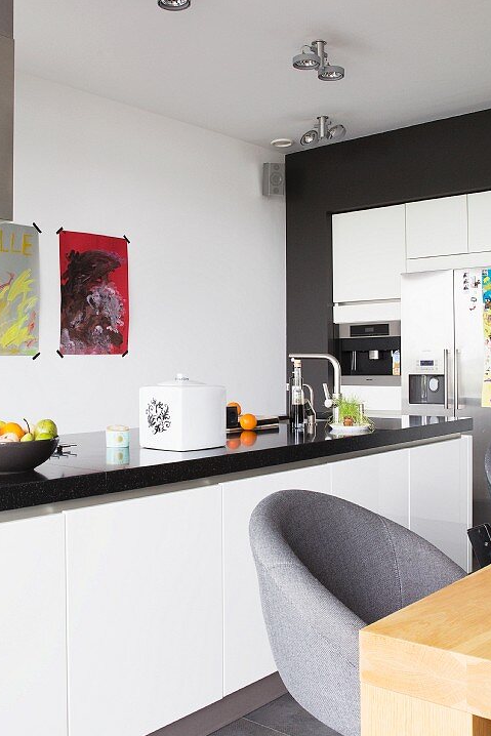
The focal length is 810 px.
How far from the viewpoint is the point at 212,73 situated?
4.43 metres

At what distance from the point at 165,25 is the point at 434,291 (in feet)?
8.19

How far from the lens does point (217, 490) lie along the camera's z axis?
2402mm

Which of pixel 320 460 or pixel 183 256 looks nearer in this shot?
pixel 320 460

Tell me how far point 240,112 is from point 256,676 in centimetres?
364

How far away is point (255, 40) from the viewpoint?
13.1 feet

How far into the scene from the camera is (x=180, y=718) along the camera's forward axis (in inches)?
92.5

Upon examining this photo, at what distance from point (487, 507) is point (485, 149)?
90.3 inches

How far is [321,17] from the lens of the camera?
3.76 meters

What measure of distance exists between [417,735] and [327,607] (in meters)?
0.28

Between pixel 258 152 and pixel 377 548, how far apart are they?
15.1 feet

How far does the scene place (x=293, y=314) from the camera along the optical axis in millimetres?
6153

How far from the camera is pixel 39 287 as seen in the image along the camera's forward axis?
451cm

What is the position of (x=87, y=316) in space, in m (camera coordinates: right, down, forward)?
(-0.93, -0.31, 4.75)

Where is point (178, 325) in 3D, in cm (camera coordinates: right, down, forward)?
(-44, -28, 534)

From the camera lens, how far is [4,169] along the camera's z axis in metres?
2.51

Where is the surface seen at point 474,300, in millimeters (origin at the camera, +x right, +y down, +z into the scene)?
(1433, -424, 5097)

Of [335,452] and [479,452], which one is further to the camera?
[479,452]

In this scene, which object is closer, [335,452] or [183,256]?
[335,452]

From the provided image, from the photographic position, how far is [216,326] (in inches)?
221

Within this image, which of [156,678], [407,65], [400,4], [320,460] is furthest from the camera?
[407,65]

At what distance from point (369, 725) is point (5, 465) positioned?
1.13 metres

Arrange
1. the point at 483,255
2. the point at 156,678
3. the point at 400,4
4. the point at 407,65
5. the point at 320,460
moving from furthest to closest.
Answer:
1. the point at 483,255
2. the point at 407,65
3. the point at 400,4
4. the point at 320,460
5. the point at 156,678
